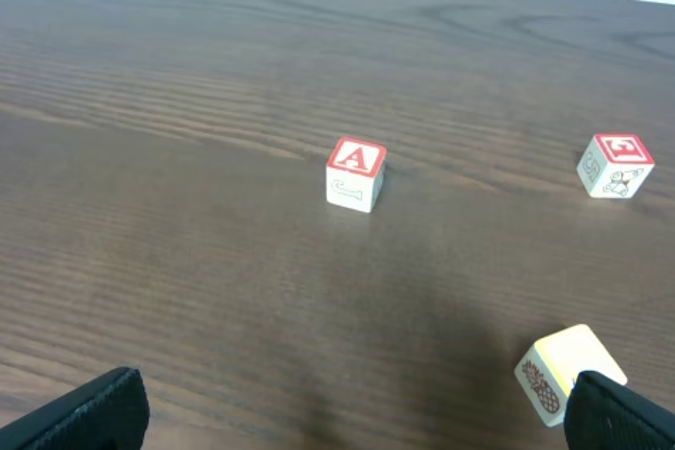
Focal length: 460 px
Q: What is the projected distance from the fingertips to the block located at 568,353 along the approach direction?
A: 8.5 centimeters more.
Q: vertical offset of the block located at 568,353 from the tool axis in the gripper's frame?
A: Move 6.3 centimeters down.
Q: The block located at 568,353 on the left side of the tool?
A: no
